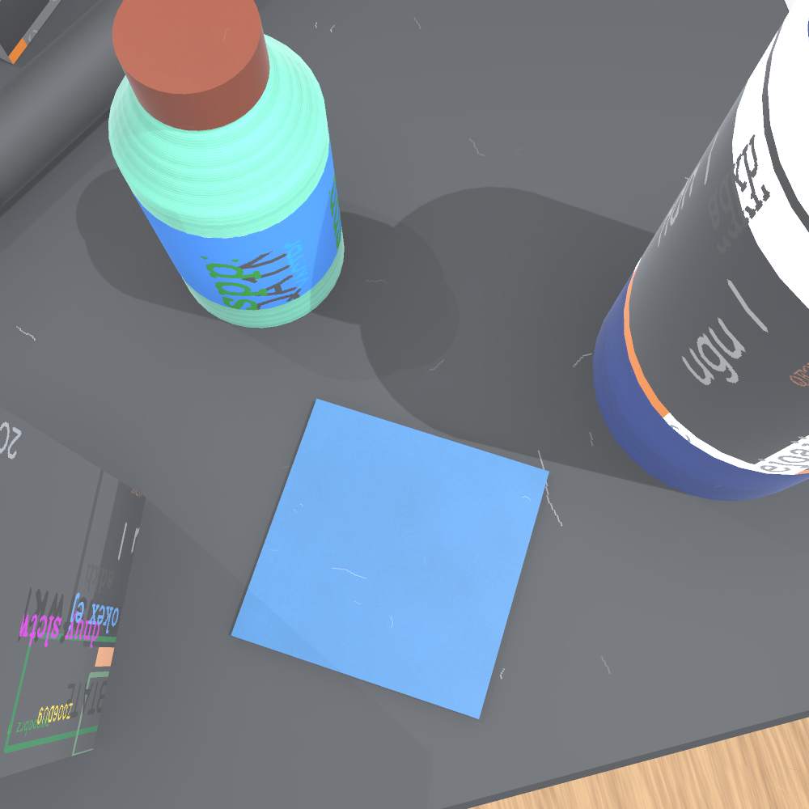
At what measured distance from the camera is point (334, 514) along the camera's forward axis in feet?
0.84

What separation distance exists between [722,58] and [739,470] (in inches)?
6.05

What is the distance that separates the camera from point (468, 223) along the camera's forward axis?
0.937 feet

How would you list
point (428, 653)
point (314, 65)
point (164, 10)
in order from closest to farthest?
point (164, 10) → point (428, 653) → point (314, 65)

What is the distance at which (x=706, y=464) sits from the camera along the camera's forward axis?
232 mm

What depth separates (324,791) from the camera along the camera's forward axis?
0.24 meters

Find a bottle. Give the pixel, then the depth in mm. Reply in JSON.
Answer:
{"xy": [227, 157], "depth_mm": 197}

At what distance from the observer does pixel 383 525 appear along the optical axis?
0.26m

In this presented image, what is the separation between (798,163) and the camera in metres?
0.14

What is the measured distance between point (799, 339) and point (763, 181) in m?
0.03

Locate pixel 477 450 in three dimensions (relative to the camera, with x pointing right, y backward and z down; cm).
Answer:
(2.1, -26.2, 1.3)

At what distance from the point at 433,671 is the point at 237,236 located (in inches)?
4.95

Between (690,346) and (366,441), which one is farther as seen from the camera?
(366,441)

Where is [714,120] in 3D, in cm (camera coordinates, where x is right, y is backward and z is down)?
(10.1, -29.6, -9.3)

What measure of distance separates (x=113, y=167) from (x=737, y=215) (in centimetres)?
20.6

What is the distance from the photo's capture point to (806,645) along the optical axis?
25.1cm

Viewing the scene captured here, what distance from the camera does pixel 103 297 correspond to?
278 mm

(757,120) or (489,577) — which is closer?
(757,120)
